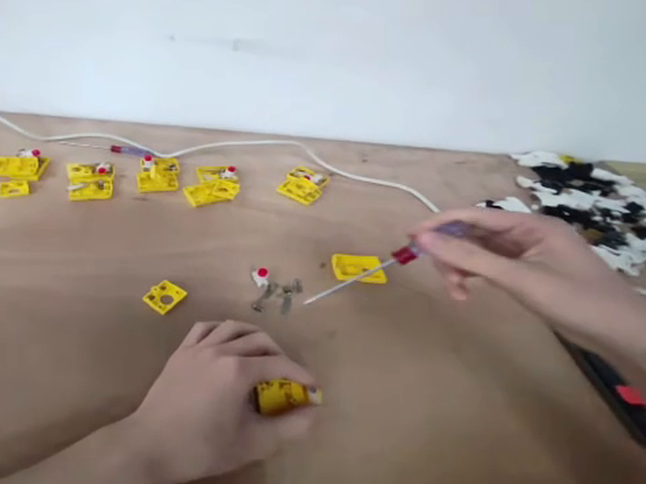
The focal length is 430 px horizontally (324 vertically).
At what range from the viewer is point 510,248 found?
13.30 inches

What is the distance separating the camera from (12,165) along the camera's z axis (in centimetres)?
42.9

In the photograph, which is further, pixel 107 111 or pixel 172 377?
pixel 107 111

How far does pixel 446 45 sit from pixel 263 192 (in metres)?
0.345

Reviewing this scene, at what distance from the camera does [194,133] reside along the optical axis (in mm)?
584

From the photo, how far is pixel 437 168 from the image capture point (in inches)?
27.17

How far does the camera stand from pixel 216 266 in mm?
445

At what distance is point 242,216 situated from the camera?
501mm

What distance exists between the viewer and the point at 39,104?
0.500m

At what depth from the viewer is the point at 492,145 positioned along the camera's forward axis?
0.749 metres

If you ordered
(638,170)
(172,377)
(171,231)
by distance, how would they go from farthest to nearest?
(638,170) → (171,231) → (172,377)

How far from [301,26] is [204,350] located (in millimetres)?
479

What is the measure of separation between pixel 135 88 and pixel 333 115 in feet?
0.956

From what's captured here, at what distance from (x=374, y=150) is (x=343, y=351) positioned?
1.298ft

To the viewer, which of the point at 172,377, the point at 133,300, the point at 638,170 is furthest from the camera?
the point at 638,170

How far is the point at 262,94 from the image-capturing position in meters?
0.564

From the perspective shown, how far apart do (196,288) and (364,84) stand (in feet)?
1.386

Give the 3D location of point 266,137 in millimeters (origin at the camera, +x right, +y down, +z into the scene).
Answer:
(-75, -198, 616)

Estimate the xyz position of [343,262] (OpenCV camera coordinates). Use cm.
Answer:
(1.8, 2.5, 49.6)

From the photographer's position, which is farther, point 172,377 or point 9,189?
point 9,189

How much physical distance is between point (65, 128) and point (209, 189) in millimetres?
252

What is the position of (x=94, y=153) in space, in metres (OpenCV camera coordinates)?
(-0.288, -0.143, 0.495)

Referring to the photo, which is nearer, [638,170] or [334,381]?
[334,381]
